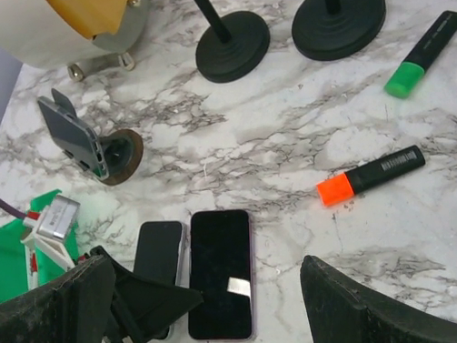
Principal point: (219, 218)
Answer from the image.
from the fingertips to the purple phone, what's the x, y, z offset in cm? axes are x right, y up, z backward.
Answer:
(0.8, -4.2, -26.0)
